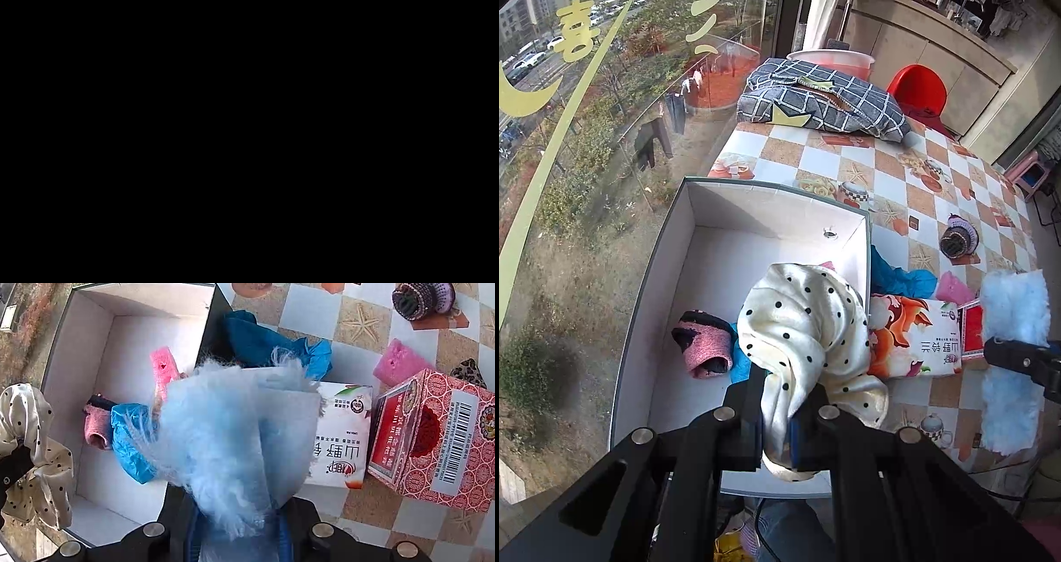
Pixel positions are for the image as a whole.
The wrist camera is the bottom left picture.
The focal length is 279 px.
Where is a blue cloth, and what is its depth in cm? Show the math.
Location: (264, 341)
Opposite edges: (224, 331), (330, 370)
Size in the image = √((330 − 224)² + (370 − 331)²) = 113 px
True size ≈ 10.5 cm
Depth = focal length × true size ÷ size in the image = 279 × 10.5 ÷ 113 = 25.9 cm
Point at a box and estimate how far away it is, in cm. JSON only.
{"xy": [88, 350], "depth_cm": 34.2}
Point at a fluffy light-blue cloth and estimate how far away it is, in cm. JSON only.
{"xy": [232, 431], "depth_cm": 9.2}
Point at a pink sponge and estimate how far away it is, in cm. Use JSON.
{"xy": [162, 368], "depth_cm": 24.9}
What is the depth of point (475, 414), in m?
0.125
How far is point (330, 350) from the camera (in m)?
0.234
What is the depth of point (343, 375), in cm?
29.4
